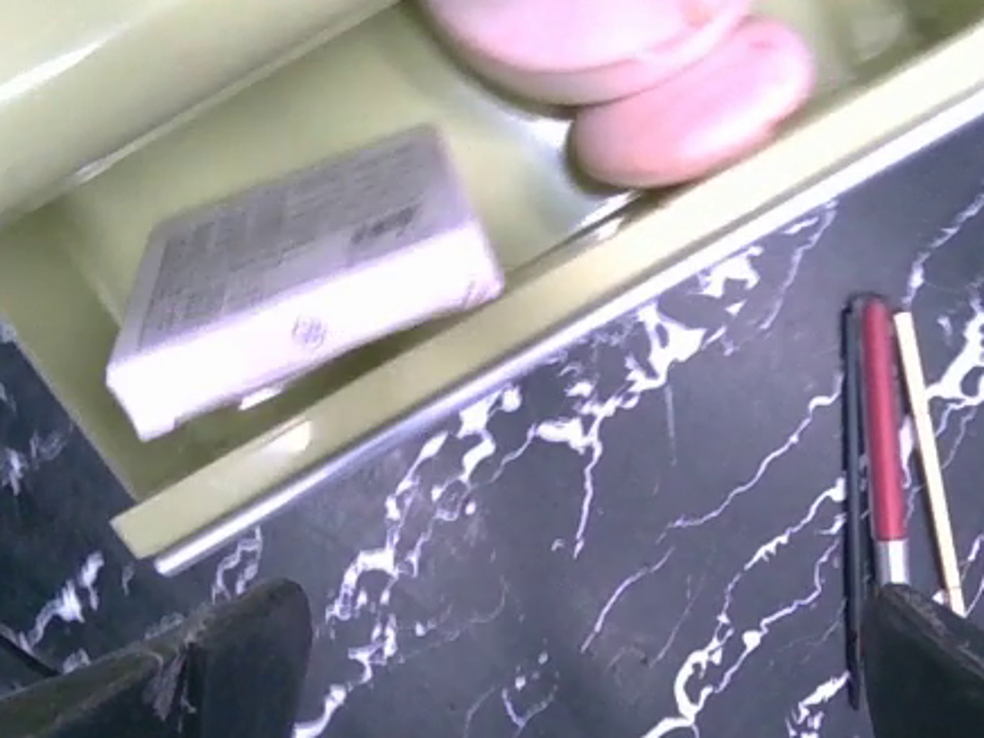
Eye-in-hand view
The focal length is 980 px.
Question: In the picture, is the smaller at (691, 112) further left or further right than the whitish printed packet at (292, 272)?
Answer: right

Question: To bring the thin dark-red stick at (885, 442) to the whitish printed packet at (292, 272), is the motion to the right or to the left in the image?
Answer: left

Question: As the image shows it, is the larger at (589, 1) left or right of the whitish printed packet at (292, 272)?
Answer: right

